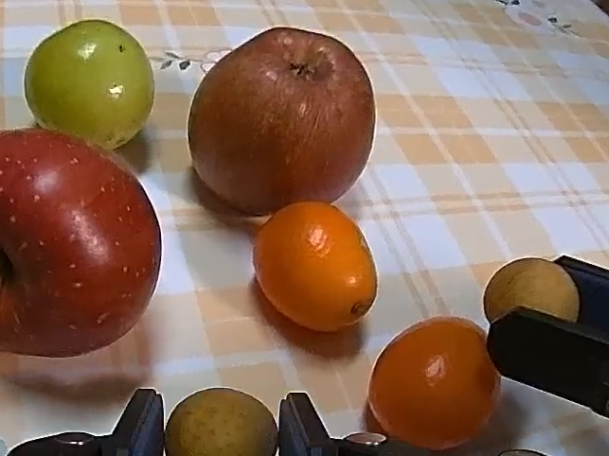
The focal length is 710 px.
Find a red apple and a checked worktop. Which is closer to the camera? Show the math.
Red apple: at (37, 253), depth ~ 16.4 cm
Checked worktop: at (469, 130), depth ~ 31.5 cm
Comparison: 16.4 < 31.5
Closer: red apple
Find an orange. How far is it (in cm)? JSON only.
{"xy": [433, 380], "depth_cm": 18.0}
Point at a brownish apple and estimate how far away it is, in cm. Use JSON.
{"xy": [281, 119], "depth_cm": 21.8}
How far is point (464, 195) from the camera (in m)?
0.281
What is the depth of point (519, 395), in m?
0.217
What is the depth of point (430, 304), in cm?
23.8
